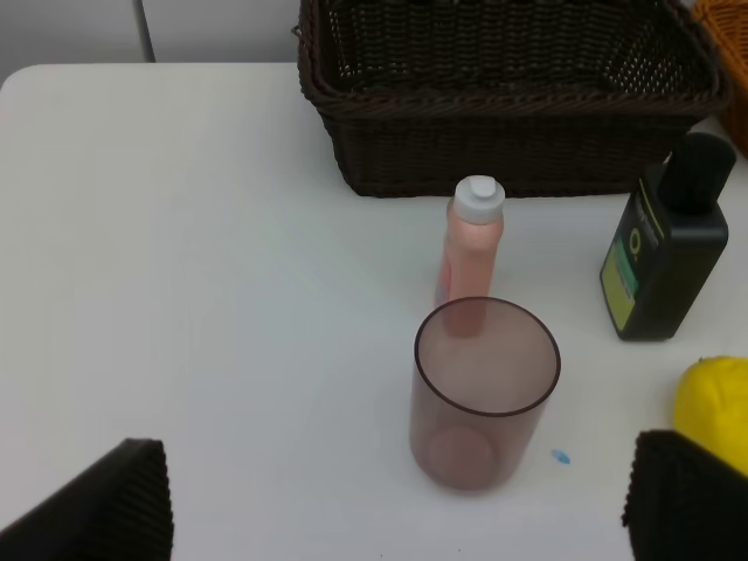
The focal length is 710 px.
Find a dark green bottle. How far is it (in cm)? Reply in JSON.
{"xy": [669, 244], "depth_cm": 39.5}
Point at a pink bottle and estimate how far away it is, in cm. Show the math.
Position in the image: (476, 207)
Edges: (445, 239), (497, 246)
Apparent size = √((497 − 445)² + (246 − 239)²) = 52 px
Physical size ≈ 3.1 cm
Distance from the camera = focal length × physical size / apparent size = 710 × 3.1 / 52 = 42.3 cm
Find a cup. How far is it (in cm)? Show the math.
Position in the image: (484, 380)
Edges: (413, 389), (547, 398)
Apparent size = √((547 − 413)² + (398 − 389)²) = 134 px
Physical size ≈ 6.5 cm
Distance from the camera = focal length × physical size / apparent size = 710 × 6.5 / 134 = 34.4 cm
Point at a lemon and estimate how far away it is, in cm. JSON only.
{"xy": [710, 411], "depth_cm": 37.9}
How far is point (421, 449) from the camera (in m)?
0.39
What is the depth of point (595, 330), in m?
0.49
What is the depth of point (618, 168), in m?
0.55
